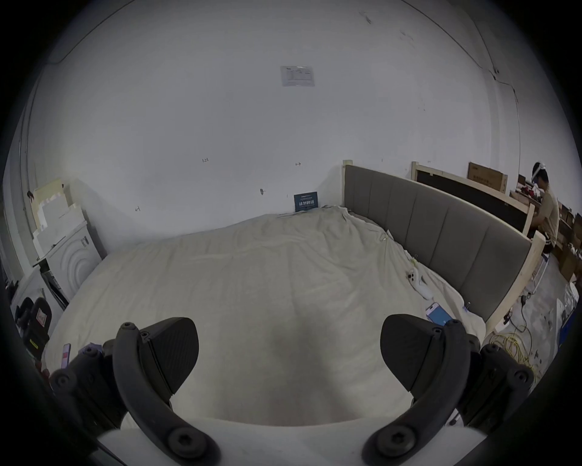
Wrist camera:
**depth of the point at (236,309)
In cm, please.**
The camera is 51.0 cm from the point at (236,309).

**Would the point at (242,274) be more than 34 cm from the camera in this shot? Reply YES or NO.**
YES.

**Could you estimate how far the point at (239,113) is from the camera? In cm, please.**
About 88.3 cm from the camera.

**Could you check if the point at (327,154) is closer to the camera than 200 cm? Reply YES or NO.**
YES.

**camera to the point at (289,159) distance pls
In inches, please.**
About 43.2 in.

